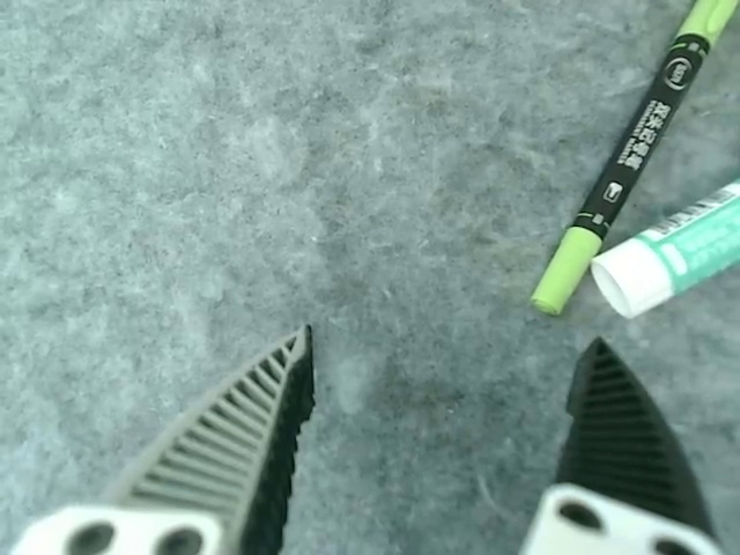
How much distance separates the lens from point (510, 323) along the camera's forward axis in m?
0.146

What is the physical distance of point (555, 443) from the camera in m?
0.142

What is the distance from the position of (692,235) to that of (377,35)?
0.103 m

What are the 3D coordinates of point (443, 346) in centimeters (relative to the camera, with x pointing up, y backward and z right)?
(-2.1, -14.6, 2.3)

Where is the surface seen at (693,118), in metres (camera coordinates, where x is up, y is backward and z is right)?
(0.044, -0.153, 0.096)

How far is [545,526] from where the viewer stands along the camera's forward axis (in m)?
0.071

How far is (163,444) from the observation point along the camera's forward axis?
9.0 cm

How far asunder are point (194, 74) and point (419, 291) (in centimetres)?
9.2

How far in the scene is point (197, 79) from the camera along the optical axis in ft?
0.514

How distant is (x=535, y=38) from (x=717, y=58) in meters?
0.054

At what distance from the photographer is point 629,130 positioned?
0.148 metres

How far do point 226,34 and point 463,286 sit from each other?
0.103m

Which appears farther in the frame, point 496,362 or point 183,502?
point 496,362

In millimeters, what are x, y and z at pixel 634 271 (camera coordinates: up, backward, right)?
(0, -135, 70)

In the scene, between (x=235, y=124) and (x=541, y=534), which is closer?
(x=541, y=534)

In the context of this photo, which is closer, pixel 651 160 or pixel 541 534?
pixel 541 534

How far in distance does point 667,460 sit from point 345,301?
0.085 meters

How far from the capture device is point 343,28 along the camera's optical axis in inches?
6.18

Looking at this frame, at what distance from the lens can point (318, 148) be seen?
153 mm

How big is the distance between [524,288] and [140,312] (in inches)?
4.25

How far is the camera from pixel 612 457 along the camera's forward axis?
9.1 centimetres
